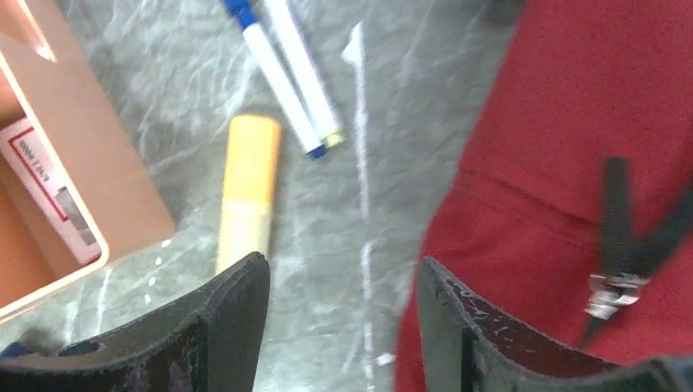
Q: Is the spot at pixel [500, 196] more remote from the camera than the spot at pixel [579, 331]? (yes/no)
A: yes
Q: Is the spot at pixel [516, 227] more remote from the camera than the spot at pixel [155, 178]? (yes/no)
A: no
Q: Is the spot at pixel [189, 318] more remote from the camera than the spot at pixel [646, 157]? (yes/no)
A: no
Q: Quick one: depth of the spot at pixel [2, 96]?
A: 19.2 cm
